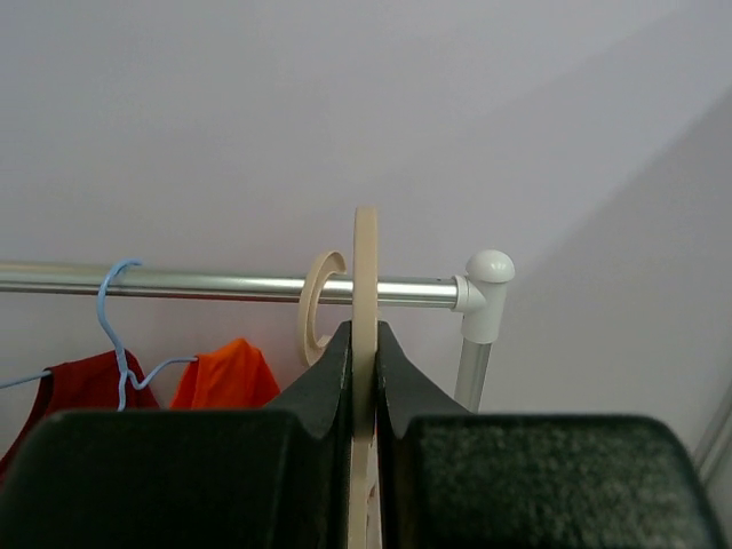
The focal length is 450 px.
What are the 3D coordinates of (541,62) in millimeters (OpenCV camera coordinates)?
(181, -227, 466)

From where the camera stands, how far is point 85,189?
45.8cm

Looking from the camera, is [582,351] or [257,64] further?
[582,351]

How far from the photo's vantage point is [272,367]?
58.4 centimetres

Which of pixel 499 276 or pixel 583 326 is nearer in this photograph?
pixel 499 276

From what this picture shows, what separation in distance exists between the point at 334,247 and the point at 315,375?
1.415 ft

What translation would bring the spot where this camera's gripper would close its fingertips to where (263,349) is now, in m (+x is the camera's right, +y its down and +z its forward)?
(-0.134, 0.073, 0.420)

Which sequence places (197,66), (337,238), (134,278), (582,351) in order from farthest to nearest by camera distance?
(582,351) > (337,238) > (197,66) > (134,278)

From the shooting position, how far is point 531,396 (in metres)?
0.674

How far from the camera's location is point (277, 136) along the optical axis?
1.514ft

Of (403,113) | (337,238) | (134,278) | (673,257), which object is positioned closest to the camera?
(134,278)

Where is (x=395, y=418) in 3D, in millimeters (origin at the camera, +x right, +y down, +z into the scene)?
(4, 23, 72)

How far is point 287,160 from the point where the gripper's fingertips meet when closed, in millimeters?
364

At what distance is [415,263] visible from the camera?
0.547 m

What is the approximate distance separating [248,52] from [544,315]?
1.578 ft

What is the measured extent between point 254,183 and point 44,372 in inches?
10.39

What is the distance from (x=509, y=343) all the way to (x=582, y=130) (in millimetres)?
288

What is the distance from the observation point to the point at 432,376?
2.067 feet

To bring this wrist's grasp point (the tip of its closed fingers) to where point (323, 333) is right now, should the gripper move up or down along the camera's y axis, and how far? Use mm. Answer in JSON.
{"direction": "down", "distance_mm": 52}

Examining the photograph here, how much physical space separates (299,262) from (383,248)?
0.332ft

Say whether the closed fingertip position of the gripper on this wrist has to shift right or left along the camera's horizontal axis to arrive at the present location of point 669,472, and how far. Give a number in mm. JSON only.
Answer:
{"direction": "right", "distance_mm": 23}

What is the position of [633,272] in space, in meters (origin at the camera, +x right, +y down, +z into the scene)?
(0.355, -0.007, 0.599)

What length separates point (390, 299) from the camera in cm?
29.4

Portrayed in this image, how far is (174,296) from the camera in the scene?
0.284 m

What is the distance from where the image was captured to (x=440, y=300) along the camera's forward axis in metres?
0.297

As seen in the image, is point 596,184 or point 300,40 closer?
point 300,40

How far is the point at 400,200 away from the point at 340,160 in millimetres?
83
